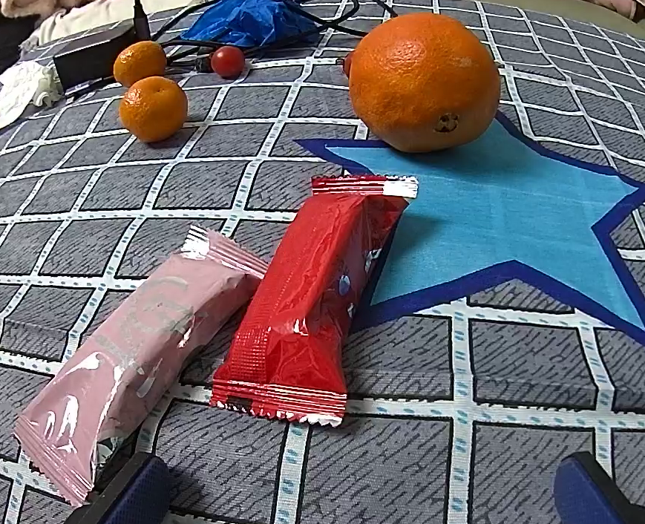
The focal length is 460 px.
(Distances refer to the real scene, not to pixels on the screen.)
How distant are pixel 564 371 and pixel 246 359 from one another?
0.09 meters

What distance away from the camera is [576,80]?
262 mm

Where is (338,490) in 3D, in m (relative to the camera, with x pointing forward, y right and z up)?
(0.100, 0.003, -0.055)

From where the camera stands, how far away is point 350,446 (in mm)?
108

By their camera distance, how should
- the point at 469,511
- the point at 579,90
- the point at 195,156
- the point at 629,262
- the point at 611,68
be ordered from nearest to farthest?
the point at 469,511 → the point at 629,262 → the point at 195,156 → the point at 579,90 → the point at 611,68

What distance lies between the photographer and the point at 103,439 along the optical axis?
0.10m

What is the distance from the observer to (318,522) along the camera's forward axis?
9.5cm

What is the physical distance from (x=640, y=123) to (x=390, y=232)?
0.20 m

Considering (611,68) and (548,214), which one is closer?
(548,214)

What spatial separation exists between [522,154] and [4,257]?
0.24 meters

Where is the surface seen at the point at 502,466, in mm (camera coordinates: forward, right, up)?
(100, 45, -51)

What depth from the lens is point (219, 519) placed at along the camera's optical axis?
0.316 feet

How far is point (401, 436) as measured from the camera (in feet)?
0.36

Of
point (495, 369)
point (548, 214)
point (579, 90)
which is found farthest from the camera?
point (579, 90)

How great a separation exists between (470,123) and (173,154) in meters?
0.14

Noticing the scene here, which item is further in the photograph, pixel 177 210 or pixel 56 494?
pixel 177 210

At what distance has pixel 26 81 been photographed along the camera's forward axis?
0.31m

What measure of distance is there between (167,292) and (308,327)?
0.153ft

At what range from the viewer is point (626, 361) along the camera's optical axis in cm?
11.7

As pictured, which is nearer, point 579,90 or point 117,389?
point 117,389

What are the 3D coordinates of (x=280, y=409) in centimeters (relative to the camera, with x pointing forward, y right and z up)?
(10.9, -1.1, -3.6)

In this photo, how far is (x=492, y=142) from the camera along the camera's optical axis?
203 millimetres

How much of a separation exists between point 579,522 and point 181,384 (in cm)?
11.0
